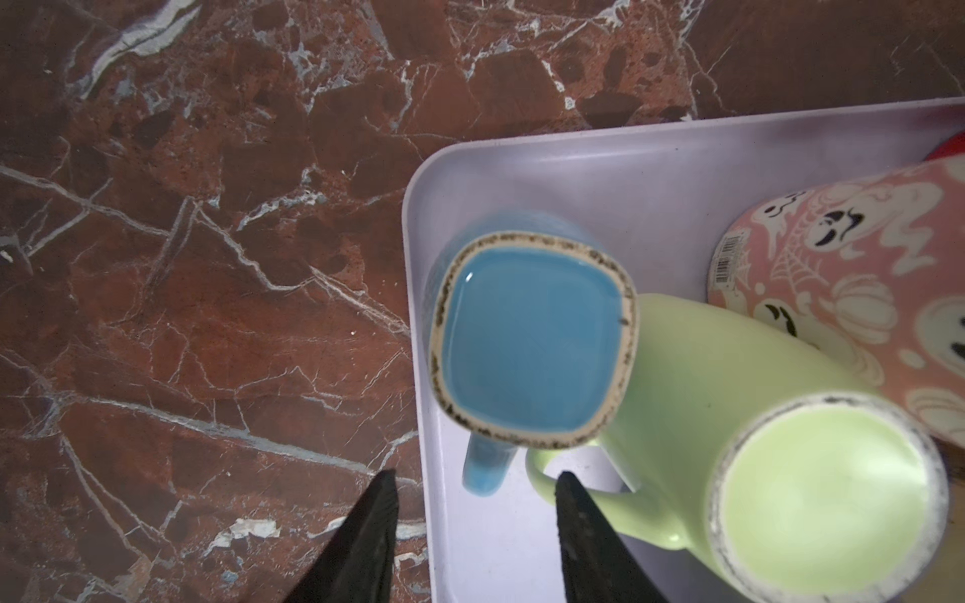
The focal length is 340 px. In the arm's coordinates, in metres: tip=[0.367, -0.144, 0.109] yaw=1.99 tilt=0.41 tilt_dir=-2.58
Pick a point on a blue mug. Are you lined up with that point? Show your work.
Blue mug: pixel (527, 333)
Going straight down, the gripper lands at: (480, 462)
Error right in the image ≈ 0.013 m
Error up in the image ≈ 0.044 m
Image right, in the arm's axes = (cos(yaw), sin(yaw)) = (cos(1.99), sin(1.99)) = (-0.407, 0.913)
Image up, in the arm's axes = (-sin(yaw), cos(yaw)) = (-0.913, -0.407)
Move = error right × image right + error up × image up = 0.013 × (-0.407, 0.913) + 0.044 × (-0.913, -0.407) = (-0.045, -0.006) m
Target = tip + move = (0.367, -0.144) + (-0.045, -0.006) = (0.322, -0.150) m
Distance to move = √((-0.045)² + (-0.006)²) = 0.045 m
Lined up (within 0.02 m)? 0.045 ≥ 0.02, so no
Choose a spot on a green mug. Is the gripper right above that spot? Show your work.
Green mug: pixel (782, 474)
Going straight down, the gripper lands at: (480, 462)
Error right in the image ≈ 0.077 m
Error up in the image ≈ 0.011 m (as if seen from straight overhead; perspective puts the point's pixel below the landing spot)
Image right, in the arm's axes = (cos(yaw), sin(yaw)) = (cos(1.99), sin(1.99)) = (-0.407, 0.913)
Image up, in the arm's axes = (-sin(yaw), cos(yaw)) = (-0.913, -0.407)
Move = error right × image right + error up × image up = 0.077 × (-0.407, 0.913) + 0.011 × (-0.913, -0.407) = (-0.041, 0.066) m
Target = tip + move = (0.367, -0.144) + (-0.041, 0.066) = (0.326, -0.078) m
Distance to move = √((-0.041)² + 0.066²) = 0.078 m
Lined up (within 0.02 m)? 0.078 ≥ 0.02, so no
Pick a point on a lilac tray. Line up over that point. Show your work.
Lilac tray: pixel (655, 187)
Going straight down, the gripper lands at: (480, 462)
Error right in the image ≈ 0.089 m
Error up in the image ≈ 0.101 m
Image right, in the arm's axes = (cos(yaw), sin(yaw)) = (cos(1.99), sin(1.99)) = (-0.407, 0.913)
Image up, in the arm's axes = (-sin(yaw), cos(yaw)) = (-0.913, -0.407)
Move = error right × image right + error up × image up = 0.089 × (-0.407, 0.913) + 0.101 × (-0.913, -0.407) = (-0.128, 0.040) m
Target = tip + move = (0.367, -0.144) + (-0.128, 0.040) = (0.239, -0.104) m
Distance to move = √((-0.128)² + 0.040²) = 0.134 m
Lined up already (within 0.02 m)? 0.134 ≥ 0.02, so no
